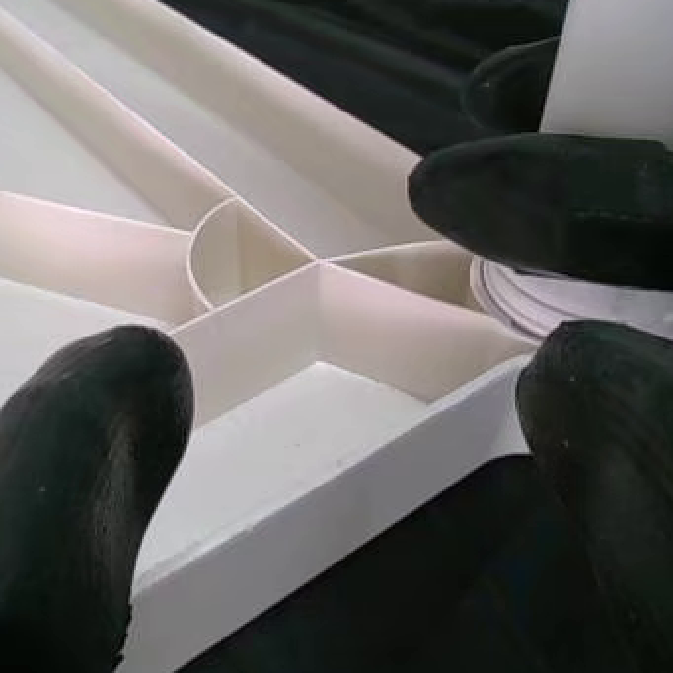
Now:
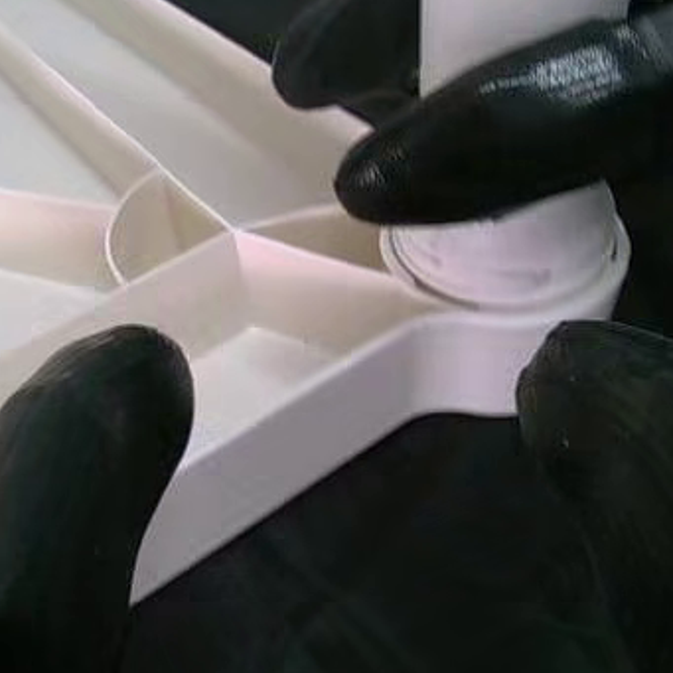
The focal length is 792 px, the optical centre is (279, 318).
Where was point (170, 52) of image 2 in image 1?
[220, 86]
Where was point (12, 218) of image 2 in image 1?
[75, 237]
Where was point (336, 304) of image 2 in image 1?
[422, 344]
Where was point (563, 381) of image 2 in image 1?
on the gripper
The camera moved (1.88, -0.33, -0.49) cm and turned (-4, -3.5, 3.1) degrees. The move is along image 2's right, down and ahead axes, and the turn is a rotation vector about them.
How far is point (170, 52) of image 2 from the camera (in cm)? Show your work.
In image 1: (220, 86)
Lens distortion: small
Corrected for the turn = (220, 86) rotated by (4, 3.5, -3.1) degrees = (253, 28)
Shift in x = 253 - 170 = 83 px
Pixels from centre = 253 - 279 = -26 px
Depth = (focal length · move right - pixels from centre · move ahead) / shift = (792 · 1.88 - (-26) · (-0.49)) / 83 = (1488.96 - 12.74) / 83 = 1476.22 / 83 = 17.8 cm
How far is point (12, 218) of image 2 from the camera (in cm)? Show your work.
In image 1: (75, 237)
Lens distortion: small
Corrected for the turn = (75, 237) rotated by (4, 3.5, -3.1) degrees = (119, 192)
Shift in x = 119 - 12 = 107 px
Pixels from centre = 119 - 279 = -160 px
Depth = (focal length · move right - pixels from centre · move ahead) / shift = (792 · 1.88 - (-160) · (-0.49)) / 107 = (1488.96 - 78.4) / 107 = 1410.56 / 107 = 13.2 cm
